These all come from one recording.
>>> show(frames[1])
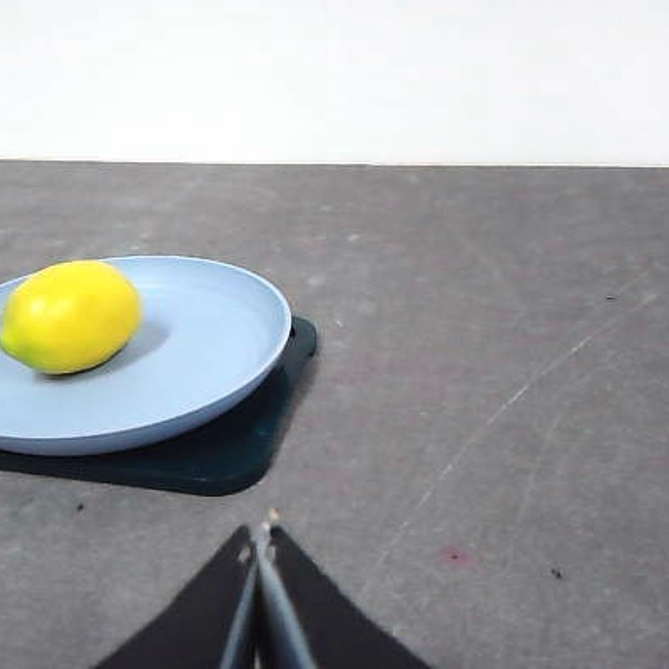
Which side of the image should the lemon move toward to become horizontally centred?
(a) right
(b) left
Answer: (a) right
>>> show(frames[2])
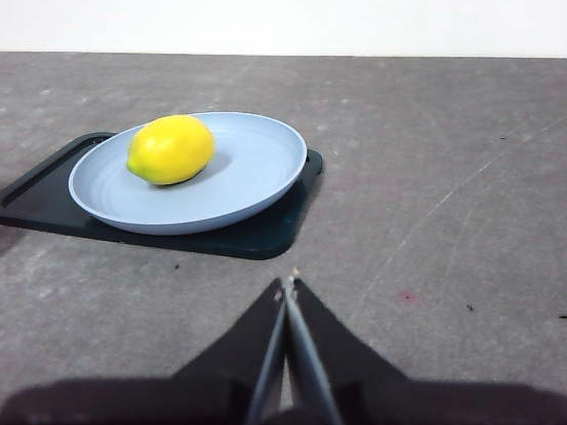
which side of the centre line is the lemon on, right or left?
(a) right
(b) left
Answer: (b) left
